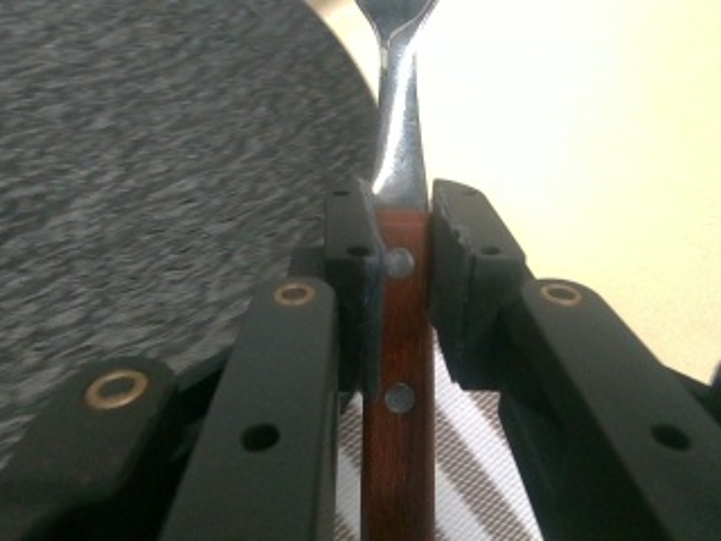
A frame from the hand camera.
how far is it the point at (x=14, y=368) to the fork near (x=399, y=327)
(in centimeters) Use a full sentence.
Measured point to point, the point at (x=14, y=368) and the fork near (x=399, y=327) are 11.3 cm apart.
What distance is the point at (x=14, y=368) from the camera at (centimeters)? Use a full sentence.
The point at (x=14, y=368) lies at roughly 13.8 cm from the camera.
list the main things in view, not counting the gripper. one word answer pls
Utensil
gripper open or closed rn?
Mostly closed, around a handle
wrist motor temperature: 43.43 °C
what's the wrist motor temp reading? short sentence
The wrist motor temperature is 43.43 °C.
Give the depth of the fork near (x=399, y=327) relative to the camera. (in centimeters) Tell me briefly.
The fork near (x=399, y=327) is at a depth of 10.0 cm.
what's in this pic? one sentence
Two dark gripper fingers are on either side of the brown, riveted handle of a metal utensil, with a dark textured round-edged surface to the left and a striped cloth below.
